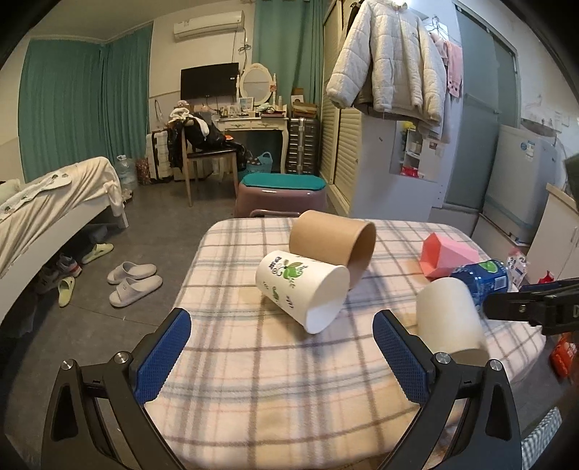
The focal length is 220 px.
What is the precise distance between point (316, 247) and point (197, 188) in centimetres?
218.7

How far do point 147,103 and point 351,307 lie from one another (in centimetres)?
334.3

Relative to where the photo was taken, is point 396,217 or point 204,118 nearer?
point 396,217

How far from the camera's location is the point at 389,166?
1.129 meters

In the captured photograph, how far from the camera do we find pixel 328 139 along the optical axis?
79.16 inches

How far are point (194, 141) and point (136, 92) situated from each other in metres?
1.950

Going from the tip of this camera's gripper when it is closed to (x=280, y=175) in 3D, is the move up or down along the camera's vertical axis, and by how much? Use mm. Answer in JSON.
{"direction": "up", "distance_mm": 317}

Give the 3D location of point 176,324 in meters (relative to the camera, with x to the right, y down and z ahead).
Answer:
(-0.048, 0.035, 0.090)

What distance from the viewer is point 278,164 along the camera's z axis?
2.363 m

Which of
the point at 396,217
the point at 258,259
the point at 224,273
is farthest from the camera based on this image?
the point at 396,217

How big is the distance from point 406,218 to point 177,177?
2.422 meters

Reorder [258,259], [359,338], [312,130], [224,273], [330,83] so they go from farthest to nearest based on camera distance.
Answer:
[312,130]
[330,83]
[258,259]
[224,273]
[359,338]

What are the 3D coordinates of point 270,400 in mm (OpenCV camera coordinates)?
(-9, 125, 151)

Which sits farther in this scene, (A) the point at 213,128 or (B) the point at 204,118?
(B) the point at 204,118

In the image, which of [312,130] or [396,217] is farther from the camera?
[312,130]

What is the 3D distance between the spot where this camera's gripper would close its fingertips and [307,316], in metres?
0.061

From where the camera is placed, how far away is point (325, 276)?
0.184 meters

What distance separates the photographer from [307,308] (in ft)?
0.590

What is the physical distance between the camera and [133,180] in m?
2.168

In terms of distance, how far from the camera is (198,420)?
0.423 feet

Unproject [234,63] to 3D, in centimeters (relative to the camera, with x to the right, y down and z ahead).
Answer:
(-54.1, -212.2, 188.0)

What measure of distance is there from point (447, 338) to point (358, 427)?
104 millimetres

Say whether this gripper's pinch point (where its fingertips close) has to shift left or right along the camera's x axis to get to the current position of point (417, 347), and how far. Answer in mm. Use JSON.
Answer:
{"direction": "right", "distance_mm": 55}

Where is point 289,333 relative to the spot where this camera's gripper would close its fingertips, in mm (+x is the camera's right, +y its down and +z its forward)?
(9, 51, 82)

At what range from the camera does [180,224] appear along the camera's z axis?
149.1cm

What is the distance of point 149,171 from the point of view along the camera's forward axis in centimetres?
228.3

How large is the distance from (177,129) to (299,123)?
3.895ft
